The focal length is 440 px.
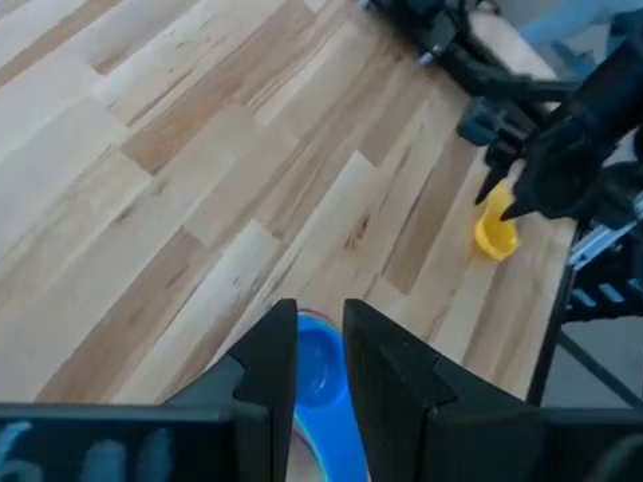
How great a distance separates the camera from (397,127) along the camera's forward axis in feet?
1.704

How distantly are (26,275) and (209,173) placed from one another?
17.0cm

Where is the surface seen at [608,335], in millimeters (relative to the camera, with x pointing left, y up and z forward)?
(-1240, -410, 1969)

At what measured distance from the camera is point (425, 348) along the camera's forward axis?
0.261ft

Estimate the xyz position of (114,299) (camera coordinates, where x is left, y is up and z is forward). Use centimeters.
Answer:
(16.1, -4.5, 32.4)

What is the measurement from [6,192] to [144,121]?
125mm

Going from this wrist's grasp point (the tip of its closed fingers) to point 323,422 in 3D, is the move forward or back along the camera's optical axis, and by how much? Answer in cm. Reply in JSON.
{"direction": "forward", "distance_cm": 19.8}

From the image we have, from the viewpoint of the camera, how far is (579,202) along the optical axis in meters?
0.382

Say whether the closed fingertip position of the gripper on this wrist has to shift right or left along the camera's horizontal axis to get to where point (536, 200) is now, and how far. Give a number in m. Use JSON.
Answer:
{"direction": "right", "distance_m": 0.184}

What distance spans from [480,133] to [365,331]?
0.392 metres

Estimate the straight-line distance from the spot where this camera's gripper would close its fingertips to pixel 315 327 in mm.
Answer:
221

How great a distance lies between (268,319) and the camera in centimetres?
9.2

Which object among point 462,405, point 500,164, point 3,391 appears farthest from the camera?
point 500,164

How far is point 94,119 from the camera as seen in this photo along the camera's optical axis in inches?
13.89

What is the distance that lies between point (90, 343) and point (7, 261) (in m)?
0.084

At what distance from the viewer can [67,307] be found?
30.7 centimetres

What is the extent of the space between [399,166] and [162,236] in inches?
11.00

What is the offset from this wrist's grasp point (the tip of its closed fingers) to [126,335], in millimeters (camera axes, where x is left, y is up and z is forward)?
(151, -53, 211)

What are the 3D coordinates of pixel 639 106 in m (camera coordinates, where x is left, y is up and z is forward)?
(-0.246, 0.105, 0.357)

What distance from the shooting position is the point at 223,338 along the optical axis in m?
0.356

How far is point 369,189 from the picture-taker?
0.474 meters

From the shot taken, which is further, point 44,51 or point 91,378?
point 44,51

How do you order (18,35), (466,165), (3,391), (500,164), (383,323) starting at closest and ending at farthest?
(383,323), (3,391), (18,35), (500,164), (466,165)

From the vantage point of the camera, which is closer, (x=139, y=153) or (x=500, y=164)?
(x=139, y=153)

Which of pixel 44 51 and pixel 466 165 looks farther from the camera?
pixel 466 165

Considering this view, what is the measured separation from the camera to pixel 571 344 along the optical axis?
1838mm

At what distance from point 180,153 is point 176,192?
3.8 cm
